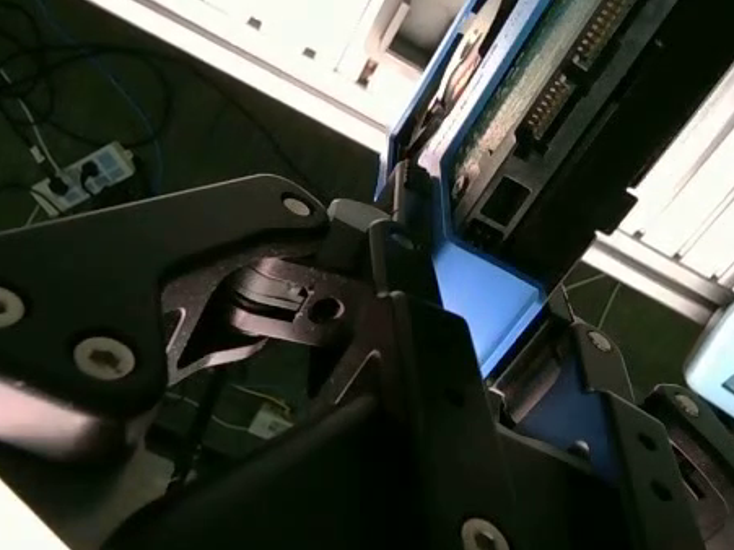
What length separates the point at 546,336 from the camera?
0.132 metres

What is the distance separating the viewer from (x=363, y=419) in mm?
83

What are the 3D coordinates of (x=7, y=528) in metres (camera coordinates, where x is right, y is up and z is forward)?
(-0.037, -0.026, 0.067)

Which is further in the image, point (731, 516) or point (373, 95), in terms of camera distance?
point (373, 95)

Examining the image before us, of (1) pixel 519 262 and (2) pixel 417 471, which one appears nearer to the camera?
(2) pixel 417 471

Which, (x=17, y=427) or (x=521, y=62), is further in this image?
(x=521, y=62)

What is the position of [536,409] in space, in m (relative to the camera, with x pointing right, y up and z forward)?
(0.032, -0.026, 0.121)

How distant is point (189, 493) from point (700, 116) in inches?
18.35

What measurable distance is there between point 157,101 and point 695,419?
1346 millimetres

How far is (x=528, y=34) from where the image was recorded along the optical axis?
14.1 centimetres

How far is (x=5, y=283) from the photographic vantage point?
7.3cm

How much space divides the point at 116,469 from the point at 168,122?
4.459 feet

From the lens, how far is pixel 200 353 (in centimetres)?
10.3

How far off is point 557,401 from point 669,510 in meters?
0.034

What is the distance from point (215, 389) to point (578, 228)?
4.779ft

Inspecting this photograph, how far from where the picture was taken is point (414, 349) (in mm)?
87

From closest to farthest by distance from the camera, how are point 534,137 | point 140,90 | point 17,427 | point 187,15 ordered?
1. point 17,427
2. point 534,137
3. point 187,15
4. point 140,90

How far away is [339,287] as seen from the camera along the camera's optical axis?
11.2 cm

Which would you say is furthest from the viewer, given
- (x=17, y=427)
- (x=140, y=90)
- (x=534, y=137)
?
(x=140, y=90)

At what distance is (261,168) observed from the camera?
1.372 metres

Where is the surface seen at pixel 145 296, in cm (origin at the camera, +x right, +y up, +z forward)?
(-2.7, -0.3, 8.0)

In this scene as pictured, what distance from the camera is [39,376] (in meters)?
0.066

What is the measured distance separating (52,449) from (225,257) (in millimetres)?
36
